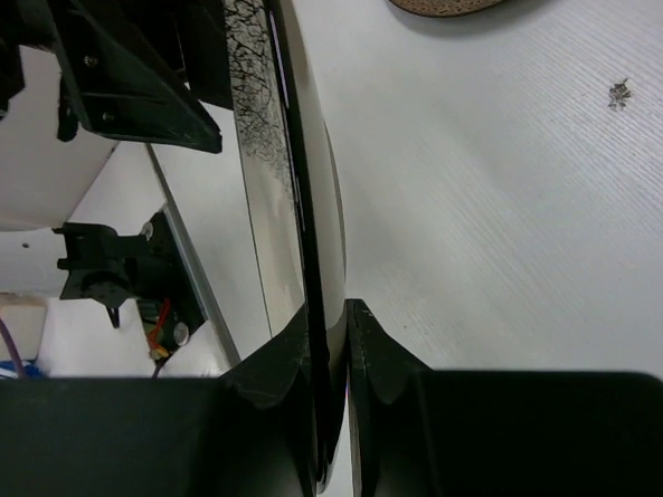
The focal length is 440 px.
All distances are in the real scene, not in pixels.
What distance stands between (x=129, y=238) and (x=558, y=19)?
0.516 meters

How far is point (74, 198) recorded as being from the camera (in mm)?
790

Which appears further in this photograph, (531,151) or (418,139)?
(418,139)

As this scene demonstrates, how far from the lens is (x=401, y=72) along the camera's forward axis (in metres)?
0.433

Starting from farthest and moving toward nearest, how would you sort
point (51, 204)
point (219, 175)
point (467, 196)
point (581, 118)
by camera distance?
point (51, 204)
point (219, 175)
point (467, 196)
point (581, 118)

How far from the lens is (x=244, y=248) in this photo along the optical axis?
1.753 ft

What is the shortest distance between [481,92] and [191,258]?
1.333 feet

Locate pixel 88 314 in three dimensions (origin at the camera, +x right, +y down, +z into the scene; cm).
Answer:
(-40.5, 11.0, 73.4)

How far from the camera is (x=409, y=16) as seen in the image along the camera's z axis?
43.6 centimetres

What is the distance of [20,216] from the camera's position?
76.6 cm

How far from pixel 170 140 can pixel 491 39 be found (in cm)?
29.7

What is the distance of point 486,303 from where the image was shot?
1.158ft

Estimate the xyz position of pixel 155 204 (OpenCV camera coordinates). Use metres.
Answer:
(-0.261, -0.065, 0.654)

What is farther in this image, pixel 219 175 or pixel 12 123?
pixel 12 123

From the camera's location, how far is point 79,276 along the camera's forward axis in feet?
1.583

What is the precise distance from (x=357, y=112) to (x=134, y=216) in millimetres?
412

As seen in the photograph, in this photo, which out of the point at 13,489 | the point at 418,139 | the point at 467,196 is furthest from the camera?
the point at 418,139

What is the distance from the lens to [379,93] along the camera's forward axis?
445mm

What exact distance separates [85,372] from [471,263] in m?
0.650

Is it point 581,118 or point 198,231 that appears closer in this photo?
point 581,118

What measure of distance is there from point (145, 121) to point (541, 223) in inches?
11.22

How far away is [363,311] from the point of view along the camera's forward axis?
126mm

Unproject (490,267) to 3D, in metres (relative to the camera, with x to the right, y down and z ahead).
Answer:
(0.128, 0.015, 0.355)
